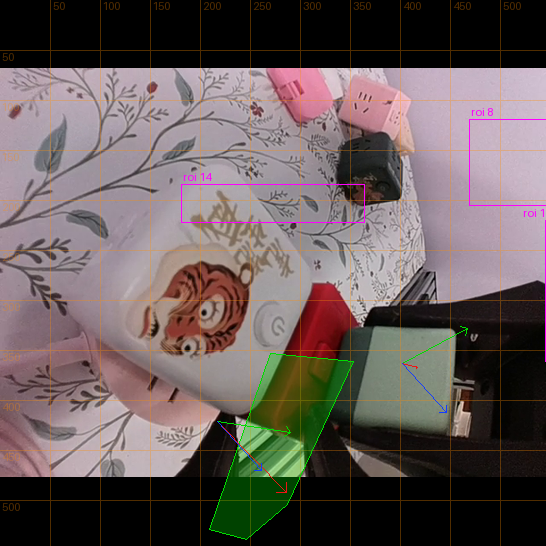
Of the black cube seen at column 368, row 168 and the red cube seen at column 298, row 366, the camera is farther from the black cube.
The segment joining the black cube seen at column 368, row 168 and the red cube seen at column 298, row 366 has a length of 23.1 cm.
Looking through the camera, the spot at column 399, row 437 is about 7.3 cm away.
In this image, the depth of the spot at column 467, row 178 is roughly 50.2 cm.
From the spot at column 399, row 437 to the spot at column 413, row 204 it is 52.4 cm.
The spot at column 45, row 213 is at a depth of 10.5 cm.
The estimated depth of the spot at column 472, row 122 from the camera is 45.5 cm.
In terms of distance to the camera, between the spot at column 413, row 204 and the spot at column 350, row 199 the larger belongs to the spot at column 413, row 204.
